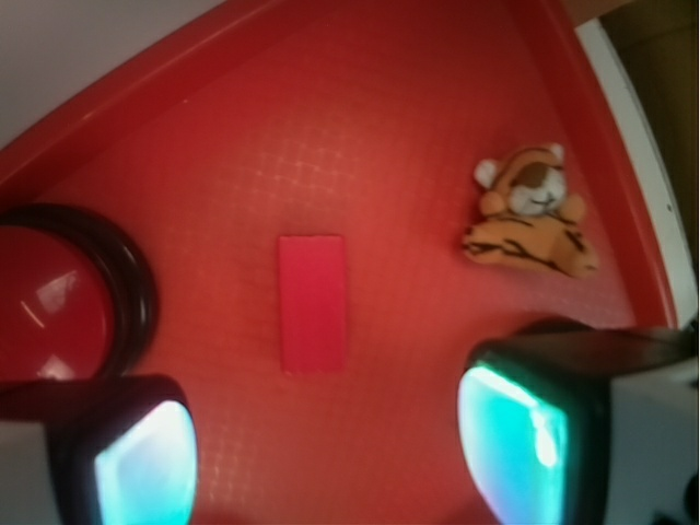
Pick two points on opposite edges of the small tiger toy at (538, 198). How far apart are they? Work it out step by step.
Physical size ≈ 5.4 cm
Edges: (528, 268), (546, 144)
Size in pixels = √((546 − 528)² + (268 − 144)²) = 125 px
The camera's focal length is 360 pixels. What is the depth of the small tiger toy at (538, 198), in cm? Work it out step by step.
Depth = focal length × physical size / size in pixels = 360 × 5.4 / 125 = 15.6 cm
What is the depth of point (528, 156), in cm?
14.8
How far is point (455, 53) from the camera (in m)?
0.16
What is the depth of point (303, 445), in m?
0.18
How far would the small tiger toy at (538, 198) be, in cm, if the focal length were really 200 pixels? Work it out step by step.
Depth = focal length × physical size / size in pixels = 200 × 5.4 / 125 = 8.6 cm
